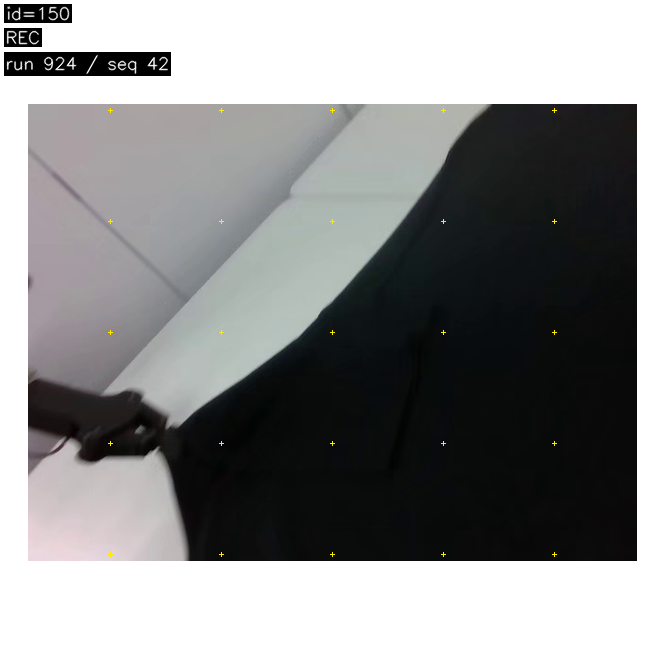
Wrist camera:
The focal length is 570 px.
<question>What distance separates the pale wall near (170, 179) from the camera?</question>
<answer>0.804 m</answer>
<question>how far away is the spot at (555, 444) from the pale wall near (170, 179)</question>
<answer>0.652 m</answer>
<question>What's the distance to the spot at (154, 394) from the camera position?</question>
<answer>0.682 m</answer>
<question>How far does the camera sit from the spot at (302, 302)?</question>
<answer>0.620 m</answer>
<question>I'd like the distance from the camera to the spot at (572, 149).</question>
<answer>0.514 m</answer>
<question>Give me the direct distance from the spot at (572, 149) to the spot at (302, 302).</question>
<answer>0.297 m</answer>
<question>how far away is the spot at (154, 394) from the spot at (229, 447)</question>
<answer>0.208 m</answer>
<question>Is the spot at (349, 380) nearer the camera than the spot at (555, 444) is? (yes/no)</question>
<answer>No</answer>
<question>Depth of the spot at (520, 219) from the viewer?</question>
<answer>0.490 m</answer>
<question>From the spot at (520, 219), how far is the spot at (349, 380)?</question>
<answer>0.199 m</answer>
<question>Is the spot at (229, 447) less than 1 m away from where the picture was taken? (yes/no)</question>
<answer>Yes</answer>
